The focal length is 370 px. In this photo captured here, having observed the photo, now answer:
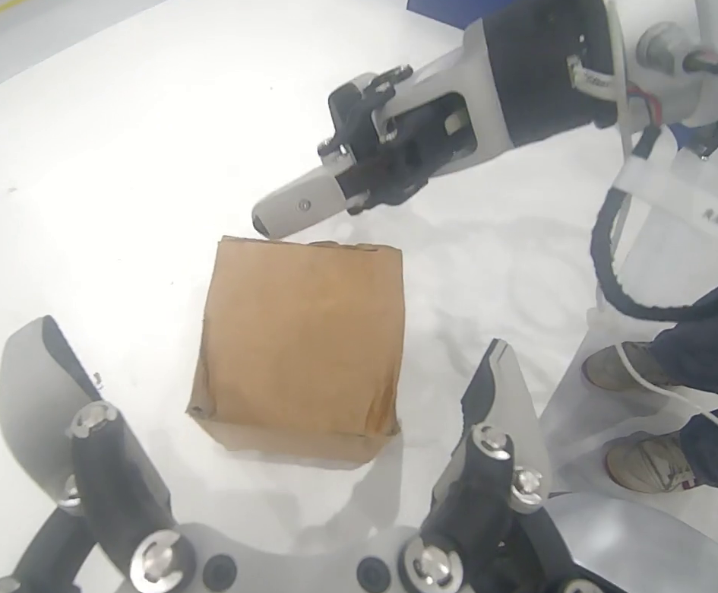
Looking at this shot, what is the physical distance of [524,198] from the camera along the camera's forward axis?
31.2cm

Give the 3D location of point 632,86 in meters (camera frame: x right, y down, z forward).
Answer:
(0.094, -0.072, 0.138)

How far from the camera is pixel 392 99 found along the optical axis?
0.531ft

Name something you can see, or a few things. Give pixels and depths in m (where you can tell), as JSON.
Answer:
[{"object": "carton", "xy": [302, 335]}, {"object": "tabletop", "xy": [54, 188], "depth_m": 0.271}]

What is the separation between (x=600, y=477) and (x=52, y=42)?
2819mm

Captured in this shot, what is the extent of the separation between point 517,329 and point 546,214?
0.110 m

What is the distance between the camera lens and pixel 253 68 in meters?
0.383

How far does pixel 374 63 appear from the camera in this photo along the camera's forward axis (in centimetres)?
40.0

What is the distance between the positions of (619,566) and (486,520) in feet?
1.752

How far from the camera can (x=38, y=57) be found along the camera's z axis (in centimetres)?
156.7

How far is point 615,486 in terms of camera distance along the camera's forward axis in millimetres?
827

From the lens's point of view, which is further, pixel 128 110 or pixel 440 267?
pixel 128 110

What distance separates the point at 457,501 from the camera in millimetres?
74

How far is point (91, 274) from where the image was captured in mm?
232

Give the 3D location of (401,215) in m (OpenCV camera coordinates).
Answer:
(0.031, -0.061, 0.290)

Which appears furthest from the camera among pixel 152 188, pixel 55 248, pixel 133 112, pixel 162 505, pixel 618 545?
pixel 618 545

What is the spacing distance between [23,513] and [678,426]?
121.1 centimetres

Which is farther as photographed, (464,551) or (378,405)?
(378,405)
